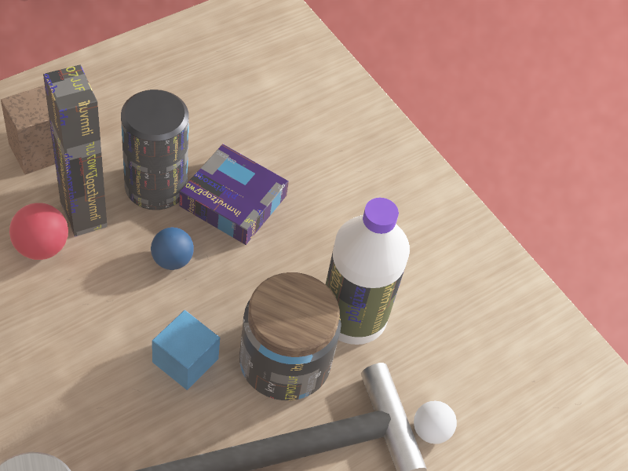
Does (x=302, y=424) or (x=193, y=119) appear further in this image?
(x=193, y=119)

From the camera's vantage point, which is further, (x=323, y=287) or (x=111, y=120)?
(x=111, y=120)

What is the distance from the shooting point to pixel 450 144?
2185mm

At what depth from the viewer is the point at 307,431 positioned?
101.7 cm

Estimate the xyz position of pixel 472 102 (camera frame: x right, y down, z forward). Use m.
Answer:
(0.323, -0.270, 2.254)

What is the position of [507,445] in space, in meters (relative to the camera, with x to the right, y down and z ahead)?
(0.184, 0.200, 1.057)

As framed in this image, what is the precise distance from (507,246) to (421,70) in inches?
45.43

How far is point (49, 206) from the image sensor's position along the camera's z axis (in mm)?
1097

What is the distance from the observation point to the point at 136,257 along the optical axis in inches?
44.52

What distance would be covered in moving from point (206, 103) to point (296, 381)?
0.385 metres

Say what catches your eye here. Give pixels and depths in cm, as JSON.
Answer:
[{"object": "ball", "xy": [38, 231], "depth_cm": 107.5}]

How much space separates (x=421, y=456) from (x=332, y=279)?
182mm

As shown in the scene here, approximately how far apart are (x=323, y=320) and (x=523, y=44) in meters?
1.515

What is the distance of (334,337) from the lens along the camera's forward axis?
1008 mm

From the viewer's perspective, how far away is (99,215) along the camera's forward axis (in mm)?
1125

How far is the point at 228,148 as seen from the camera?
46.77 inches

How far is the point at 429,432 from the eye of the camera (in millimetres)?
1023

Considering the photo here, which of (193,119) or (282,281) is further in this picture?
(193,119)
